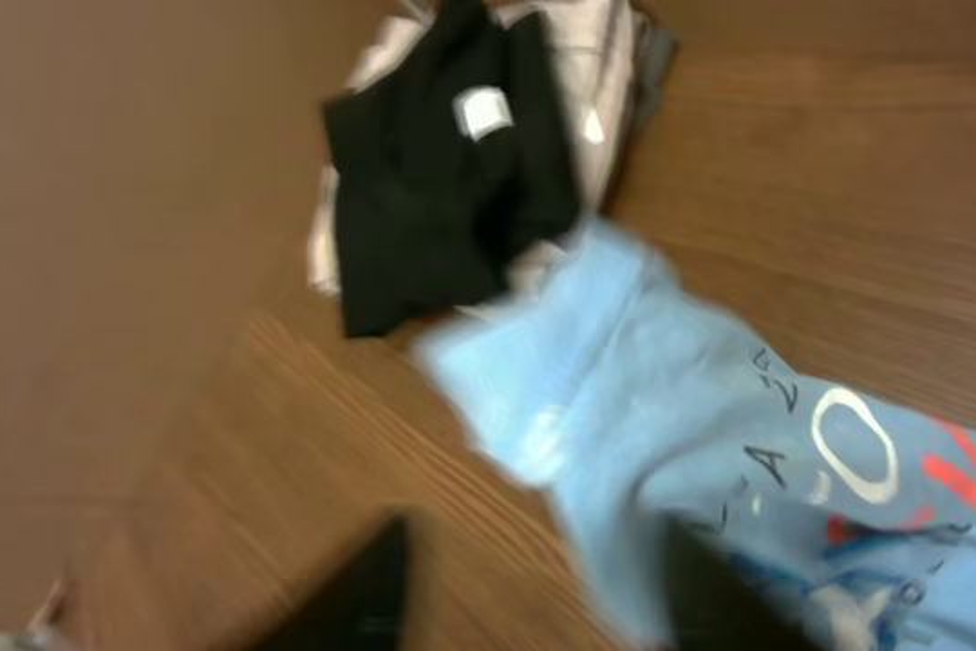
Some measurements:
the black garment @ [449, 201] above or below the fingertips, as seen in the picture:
Above
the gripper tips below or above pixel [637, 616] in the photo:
Above
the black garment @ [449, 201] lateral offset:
Left: 0.058 metres
